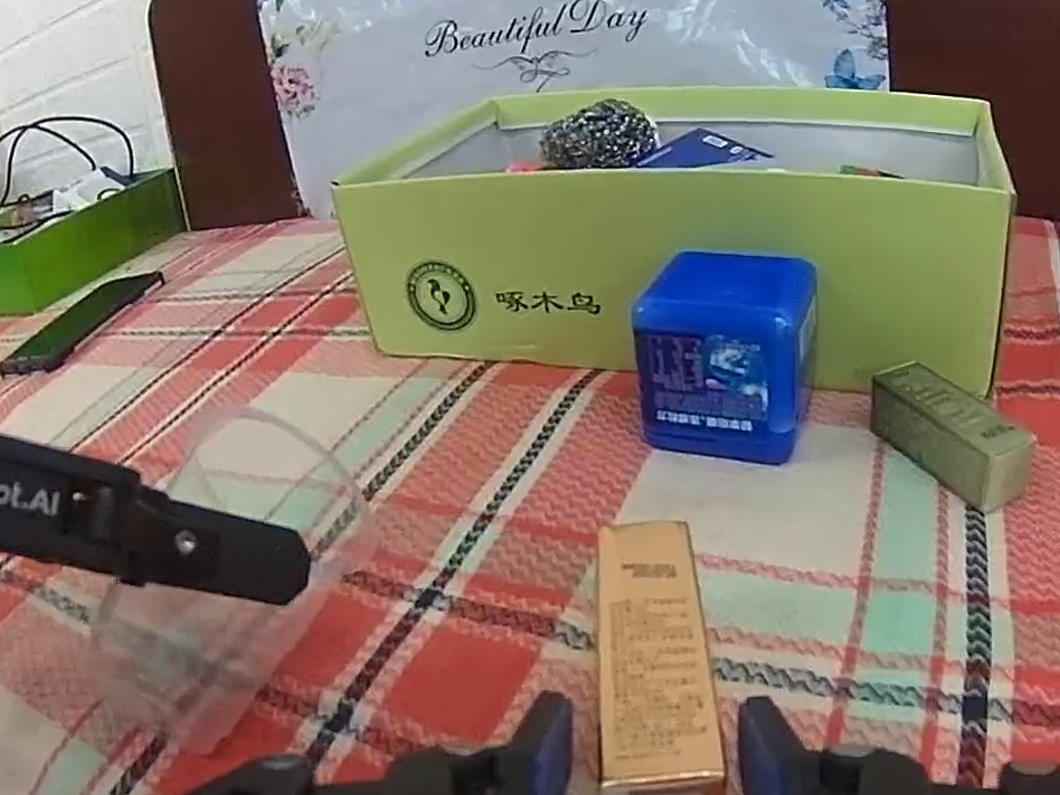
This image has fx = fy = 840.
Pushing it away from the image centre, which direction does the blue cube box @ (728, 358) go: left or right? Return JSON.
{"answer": "right"}
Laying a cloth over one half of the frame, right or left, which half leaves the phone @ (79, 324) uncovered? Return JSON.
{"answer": "right"}
